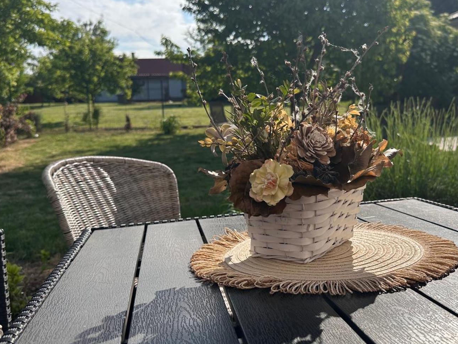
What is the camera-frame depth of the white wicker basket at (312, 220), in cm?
123.5
